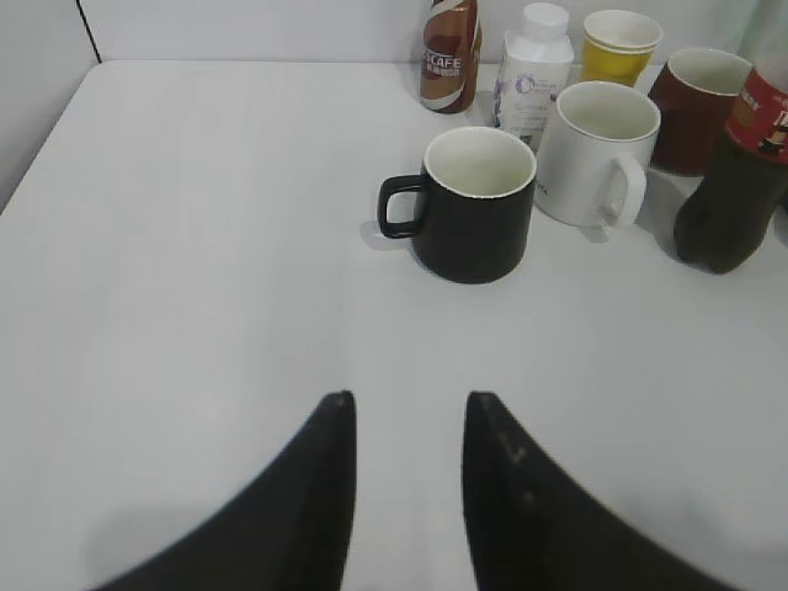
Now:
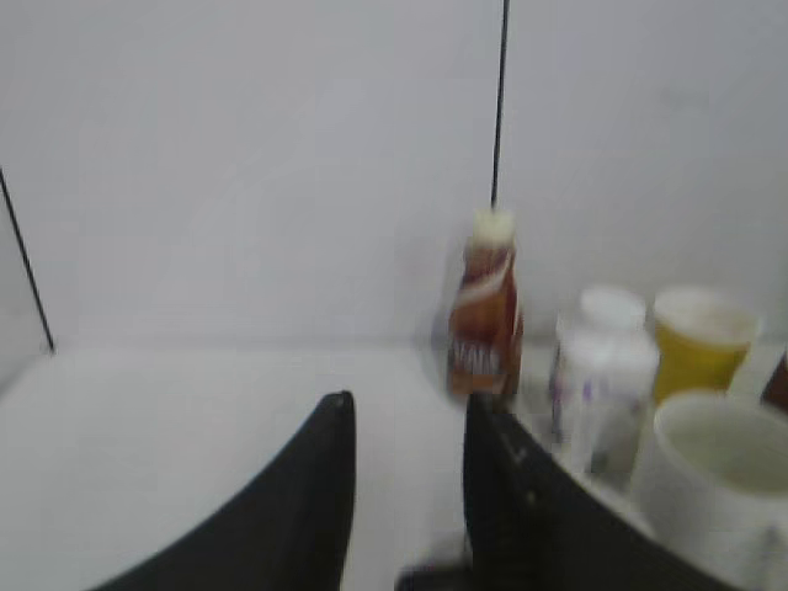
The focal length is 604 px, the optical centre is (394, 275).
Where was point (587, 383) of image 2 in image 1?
[520, 78]
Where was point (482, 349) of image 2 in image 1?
[447, 56]
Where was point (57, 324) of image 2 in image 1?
[99, 40]
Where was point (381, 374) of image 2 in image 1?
[368, 86]
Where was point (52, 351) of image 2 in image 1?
[99, 64]
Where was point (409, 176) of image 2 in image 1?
out of view
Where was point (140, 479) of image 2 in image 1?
[197, 151]
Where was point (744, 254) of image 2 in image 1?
out of view
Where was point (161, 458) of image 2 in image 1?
[208, 139]
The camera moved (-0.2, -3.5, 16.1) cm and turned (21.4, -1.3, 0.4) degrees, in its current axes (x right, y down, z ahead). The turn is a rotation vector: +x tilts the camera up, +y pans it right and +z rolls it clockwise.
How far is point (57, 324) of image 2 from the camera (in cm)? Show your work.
Match in image 1: (99, 40)
Lens distortion: small
With the camera's turn undone = (99, 40) rotated by (-21.4, 1.3, -0.4) degrees = (134, 279)
Parallax in x = 134 - 57 = 77 px
Pixels from centre = 134 - 394 = -260 px
Depth = (focal length * move right - pixels from centre * move ahead) / parallax = (604 * (-0.2) - (-260) * 16.1) / 77 = (-120.8 - (-4186)) / 77 = 4065.2 / 77 = 52.8 cm
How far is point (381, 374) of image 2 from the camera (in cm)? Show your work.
Match in image 1: (368, 86)
Lens distortion: small
With the camera's turn undone = (368, 86) rotated by (-21.4, 1.3, -0.4) degrees = (382, 318)
Parallax in y = 318 - 374 = -56 px
Pixels from centre = 318 - 275 = 43 px
Depth = (focal length * move down - pixels from centre * move ahead) / parallax = (604 * (-3.5) - 43 * 16.1) / (-56) = (-2114 - 692.3) / (-56) = -2806.3 / (-56) = 50.1 cm
